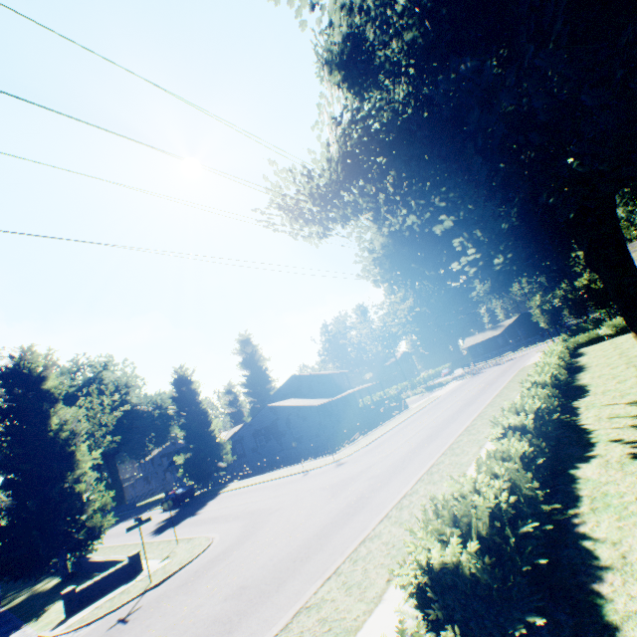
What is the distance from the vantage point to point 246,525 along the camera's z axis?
15898 mm

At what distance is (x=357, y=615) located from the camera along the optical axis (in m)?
6.03

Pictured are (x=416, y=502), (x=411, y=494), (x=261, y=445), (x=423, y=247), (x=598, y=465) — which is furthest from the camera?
(x=261, y=445)

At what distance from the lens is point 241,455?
5712 centimetres

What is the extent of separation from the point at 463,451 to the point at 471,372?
1805 inches

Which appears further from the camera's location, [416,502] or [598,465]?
[416,502]

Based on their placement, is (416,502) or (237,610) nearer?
(237,610)

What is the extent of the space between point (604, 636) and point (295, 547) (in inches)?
346

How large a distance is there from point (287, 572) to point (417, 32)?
1574 cm

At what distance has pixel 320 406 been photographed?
133ft

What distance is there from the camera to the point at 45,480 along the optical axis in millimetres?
20922

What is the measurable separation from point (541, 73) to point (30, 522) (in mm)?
32230

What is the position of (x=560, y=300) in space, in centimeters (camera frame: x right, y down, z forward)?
(3146, -239, 4134)

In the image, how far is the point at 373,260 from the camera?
1878cm

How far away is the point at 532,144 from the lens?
7.60 m

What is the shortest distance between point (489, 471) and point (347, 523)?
5.94 meters

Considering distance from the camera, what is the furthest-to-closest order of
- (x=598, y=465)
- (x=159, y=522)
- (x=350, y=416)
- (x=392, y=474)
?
(x=350, y=416), (x=159, y=522), (x=392, y=474), (x=598, y=465)

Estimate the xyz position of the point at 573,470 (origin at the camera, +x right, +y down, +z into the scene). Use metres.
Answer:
(6.71, 3.99, 8.37)

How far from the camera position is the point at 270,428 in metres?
38.9

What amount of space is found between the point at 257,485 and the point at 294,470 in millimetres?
3724

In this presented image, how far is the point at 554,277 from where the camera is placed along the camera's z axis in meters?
18.4

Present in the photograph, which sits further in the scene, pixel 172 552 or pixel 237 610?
pixel 172 552

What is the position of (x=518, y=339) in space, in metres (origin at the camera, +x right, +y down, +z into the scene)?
(45.58, 4.89, 72.75)
